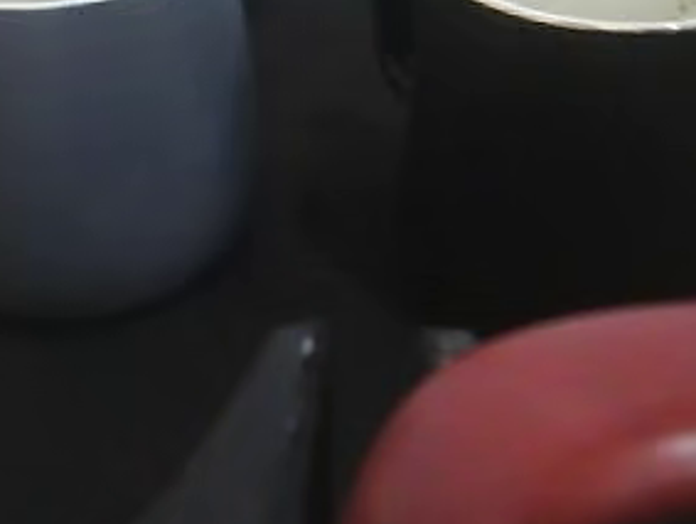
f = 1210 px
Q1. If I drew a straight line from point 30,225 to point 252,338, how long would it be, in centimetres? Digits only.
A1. 5.5

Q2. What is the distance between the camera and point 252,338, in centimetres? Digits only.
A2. 27.5

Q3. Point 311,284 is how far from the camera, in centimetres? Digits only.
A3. 29.0

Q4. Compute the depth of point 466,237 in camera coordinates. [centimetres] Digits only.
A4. 25.8

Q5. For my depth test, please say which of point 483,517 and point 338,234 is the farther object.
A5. point 338,234

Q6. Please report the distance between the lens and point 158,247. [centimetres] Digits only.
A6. 27.1

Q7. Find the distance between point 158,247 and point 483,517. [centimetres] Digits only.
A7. 20.3

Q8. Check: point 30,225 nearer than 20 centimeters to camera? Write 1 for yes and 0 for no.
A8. 0

